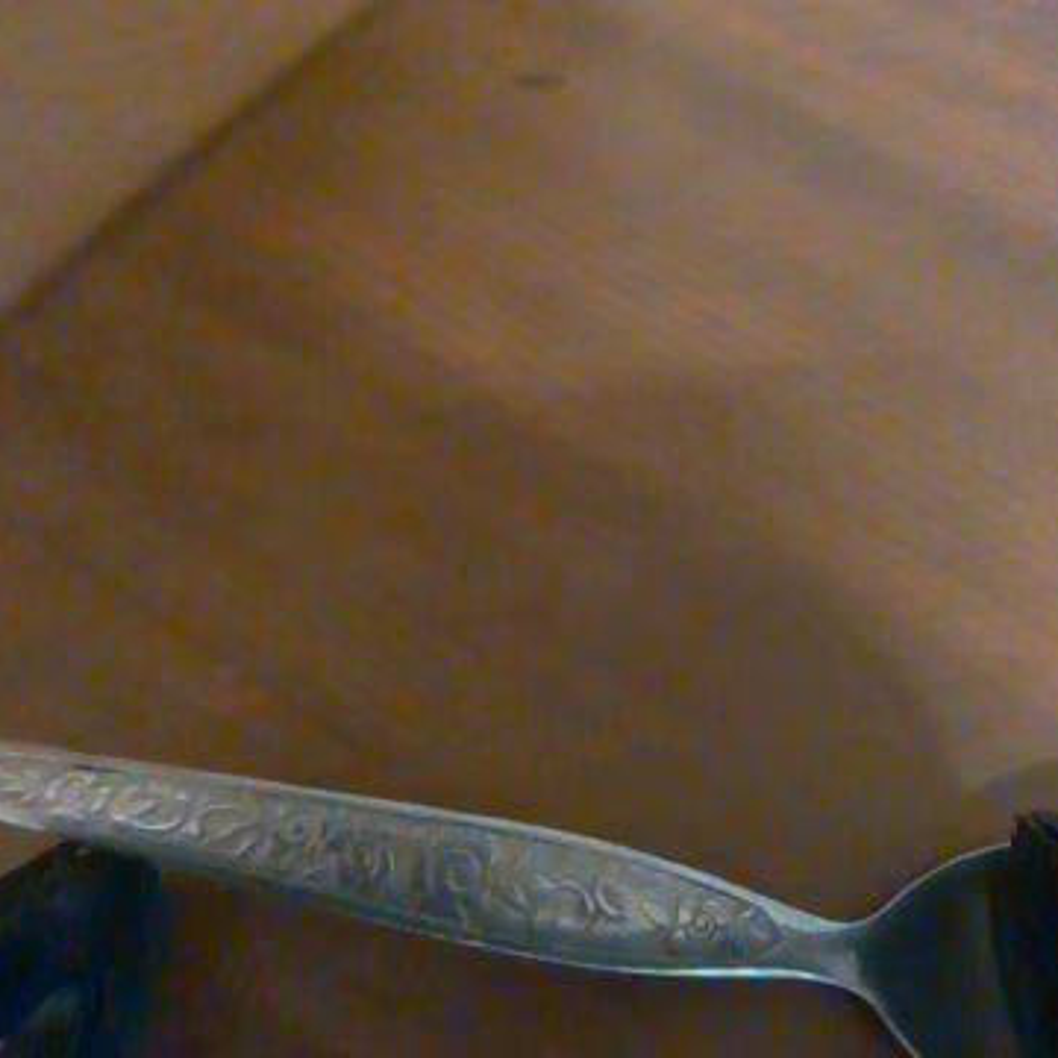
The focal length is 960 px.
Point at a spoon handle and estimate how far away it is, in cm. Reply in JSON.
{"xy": [489, 883], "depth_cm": 9.9}
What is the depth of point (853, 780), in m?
0.108
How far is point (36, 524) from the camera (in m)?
0.122
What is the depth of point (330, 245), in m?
0.143
